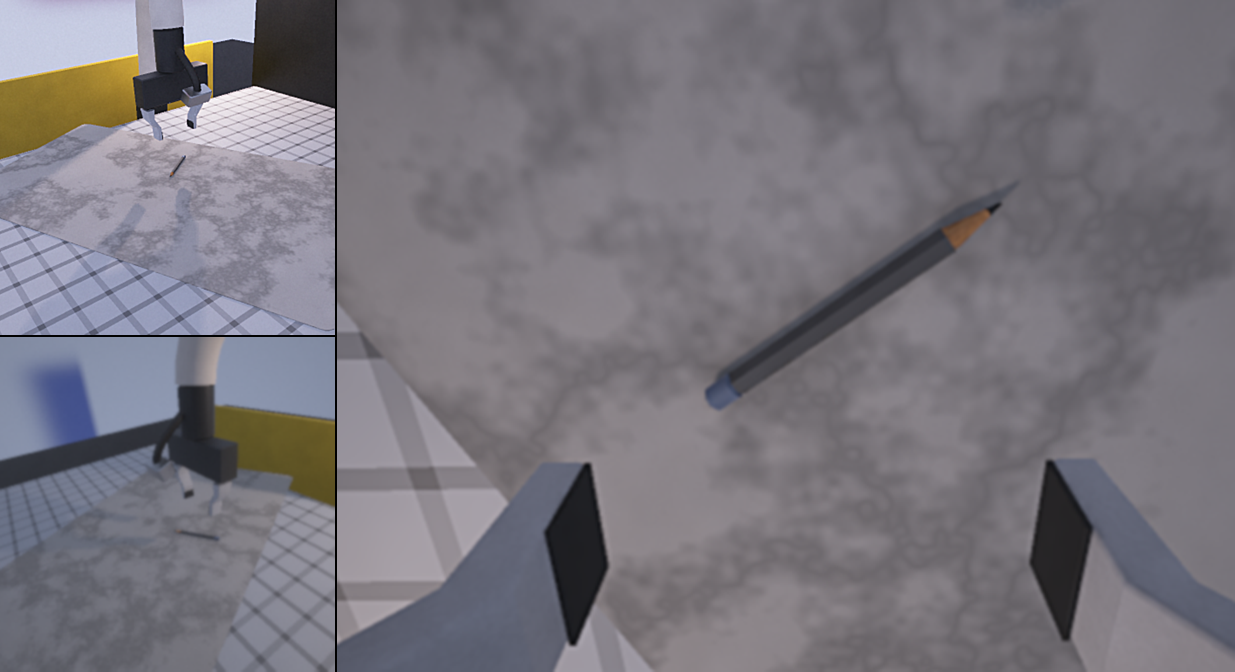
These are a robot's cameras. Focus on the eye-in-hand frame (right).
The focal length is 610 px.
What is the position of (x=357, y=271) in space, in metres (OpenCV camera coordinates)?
(-0.114, -0.018, 0.170)

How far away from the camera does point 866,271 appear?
158 millimetres

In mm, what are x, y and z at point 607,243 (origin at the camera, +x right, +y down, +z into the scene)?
(-46, -24, 161)

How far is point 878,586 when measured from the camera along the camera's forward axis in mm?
201

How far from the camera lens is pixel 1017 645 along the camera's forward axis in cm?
20.7

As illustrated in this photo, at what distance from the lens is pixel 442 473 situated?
198 millimetres

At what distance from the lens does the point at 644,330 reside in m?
0.171

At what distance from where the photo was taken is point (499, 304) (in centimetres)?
17.1

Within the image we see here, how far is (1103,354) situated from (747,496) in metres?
0.112

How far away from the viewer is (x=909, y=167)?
14.7 cm

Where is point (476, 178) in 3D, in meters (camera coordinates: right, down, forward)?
(-0.078, -0.040, 0.157)

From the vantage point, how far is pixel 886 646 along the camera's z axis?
0.212 metres

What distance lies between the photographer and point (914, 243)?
15.4 centimetres
